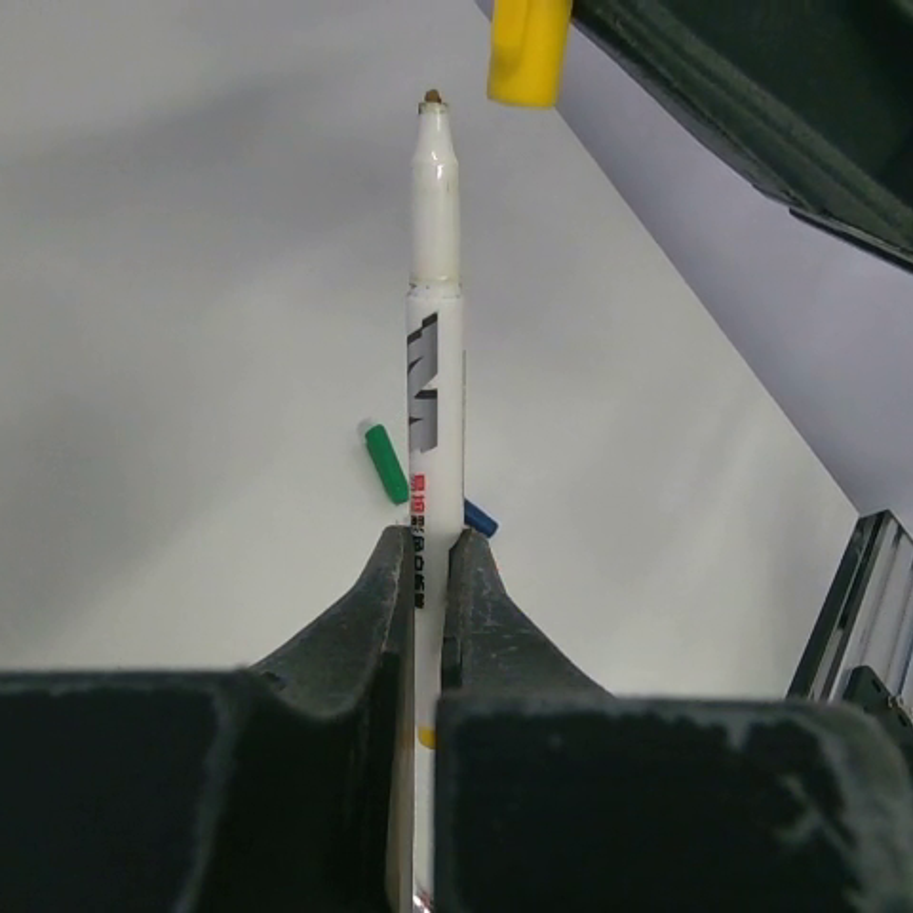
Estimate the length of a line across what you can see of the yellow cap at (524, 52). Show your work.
Actual span ~ 1.1 cm
Edge pixels: (491, 50), (563, 55)
Span in pixels = sqrt((563 - 491)**2 + (55 - 50)**2) = 72 px
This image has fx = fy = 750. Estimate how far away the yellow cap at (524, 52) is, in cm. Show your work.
Depth = focal length * actual span / span in pixels = 750 * 1.1 / 72 = 11.5 cm
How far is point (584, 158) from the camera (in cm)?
63.7
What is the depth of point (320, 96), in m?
0.48
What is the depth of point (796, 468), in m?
0.64
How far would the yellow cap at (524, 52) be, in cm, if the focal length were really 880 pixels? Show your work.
Depth = focal length * actual span / span in pixels = 880 * 1.1 / 72 = 13.4 cm
